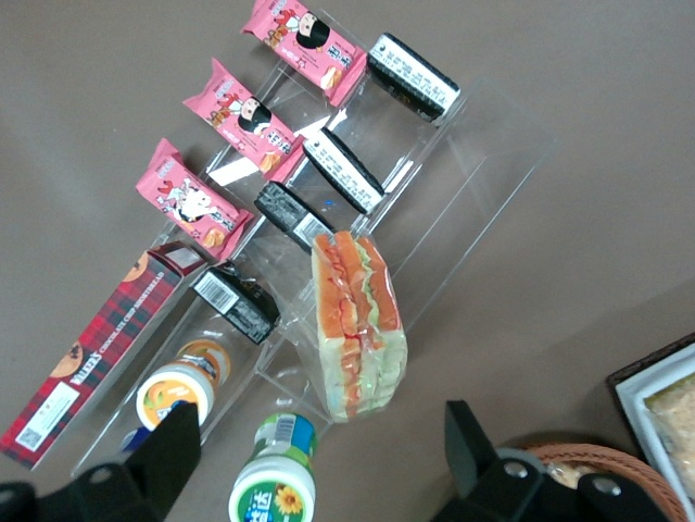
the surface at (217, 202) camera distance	40.0 centimeters.
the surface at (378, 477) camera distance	51.6 centimeters.
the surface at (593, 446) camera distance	46.9 centimeters.
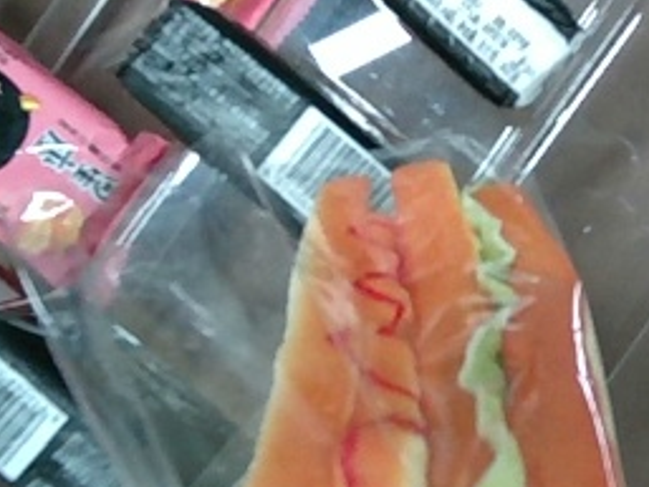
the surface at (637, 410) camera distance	34.5 centimeters.
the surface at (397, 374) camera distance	13.7 centimeters.
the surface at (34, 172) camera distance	31.5 centimeters.
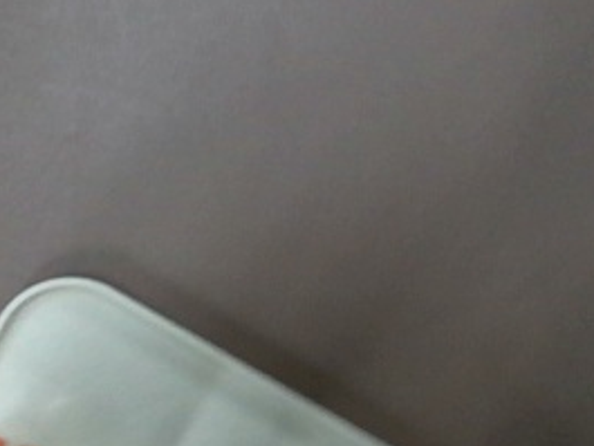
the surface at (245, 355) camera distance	37.1 centimeters.
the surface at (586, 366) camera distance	39.2 centimeters.
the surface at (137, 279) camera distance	36.2 centimeters.
